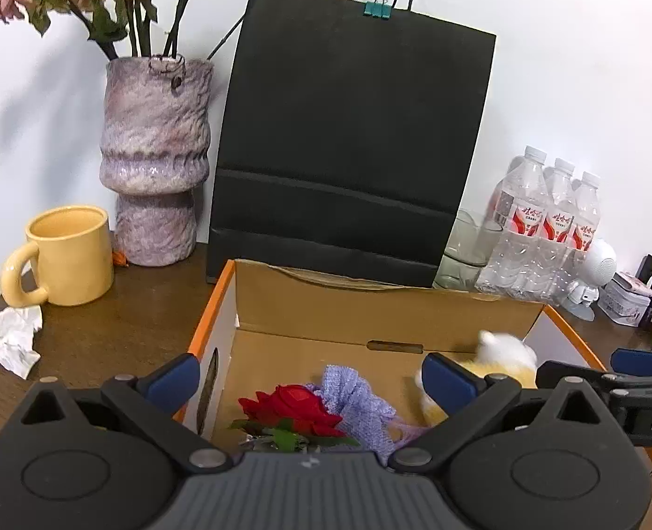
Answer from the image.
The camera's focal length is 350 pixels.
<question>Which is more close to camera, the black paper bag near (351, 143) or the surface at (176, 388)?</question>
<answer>The surface at (176, 388).</answer>
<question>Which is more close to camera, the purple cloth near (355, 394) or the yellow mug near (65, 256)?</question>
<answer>The purple cloth.</answer>
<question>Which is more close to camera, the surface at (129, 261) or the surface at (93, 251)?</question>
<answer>The surface at (93, 251).</answer>
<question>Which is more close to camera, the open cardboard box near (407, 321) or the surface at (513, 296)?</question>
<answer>The open cardboard box near (407, 321).</answer>
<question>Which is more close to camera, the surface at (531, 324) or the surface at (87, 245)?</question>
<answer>The surface at (87, 245).</answer>
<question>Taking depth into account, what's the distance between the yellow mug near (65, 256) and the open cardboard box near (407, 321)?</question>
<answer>33.2cm.</answer>
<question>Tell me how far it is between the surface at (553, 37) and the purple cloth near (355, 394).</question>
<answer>54.8cm.</answer>
